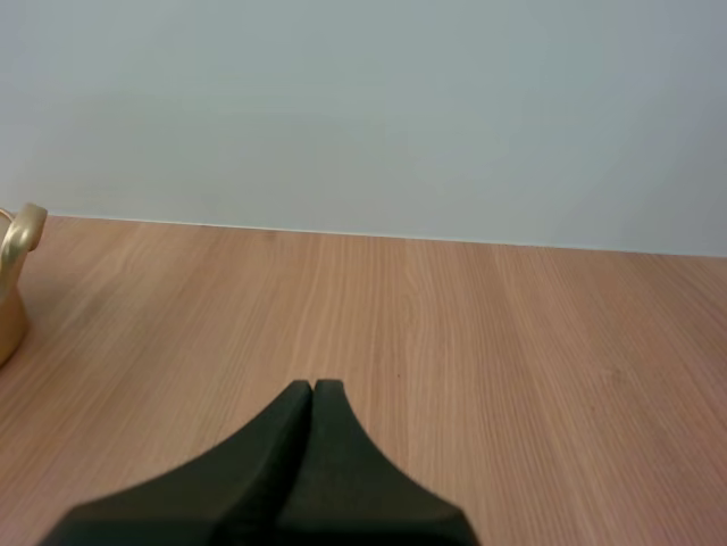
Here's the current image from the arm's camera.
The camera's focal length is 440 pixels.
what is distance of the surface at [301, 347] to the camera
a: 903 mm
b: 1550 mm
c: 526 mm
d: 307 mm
d
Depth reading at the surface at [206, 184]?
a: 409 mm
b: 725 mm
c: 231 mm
a
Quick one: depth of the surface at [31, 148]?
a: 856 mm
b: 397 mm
b
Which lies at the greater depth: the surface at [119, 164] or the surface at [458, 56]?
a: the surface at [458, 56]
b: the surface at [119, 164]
b
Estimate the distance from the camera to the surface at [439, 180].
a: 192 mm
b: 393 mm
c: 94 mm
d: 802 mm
b
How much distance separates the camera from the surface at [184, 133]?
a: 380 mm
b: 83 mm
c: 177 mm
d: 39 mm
a
